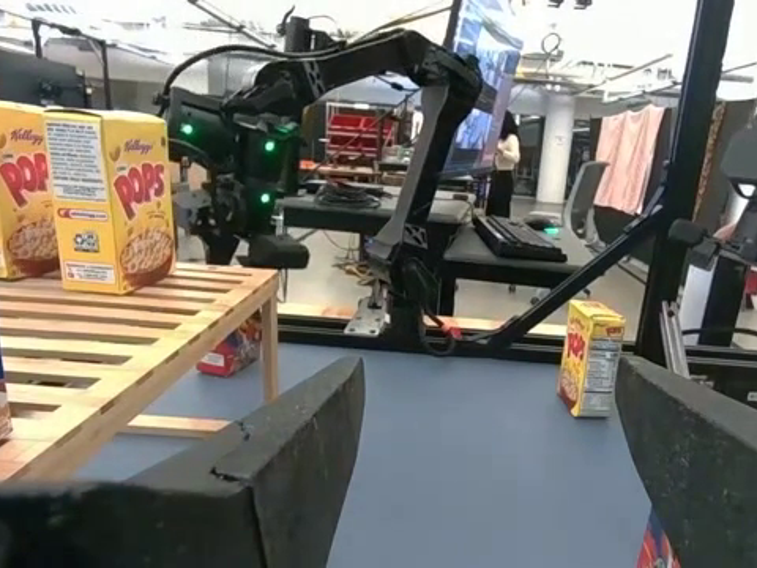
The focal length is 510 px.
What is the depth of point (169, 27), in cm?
488.7
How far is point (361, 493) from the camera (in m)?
0.435
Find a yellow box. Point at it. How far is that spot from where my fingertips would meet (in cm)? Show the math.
Where the fingertips would meet: pixel (493, 378), depth ~ 11.0 cm
Yellow box: pixel (106, 142), depth ~ 32.8 cm
Forward = object depth - fingertip depth = 32.8 - 11.0 = 21.8 cm
Right of the fingertips ~ -23.0 cm
Down from the fingertips ~ -11.4 cm
Total distance = sqrt(forward**2 + right**2 + down**2) = sqrt(21.8**2 + (-23.0)**2 + (-11.4)**2) = 33.7 cm
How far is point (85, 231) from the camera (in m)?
0.343
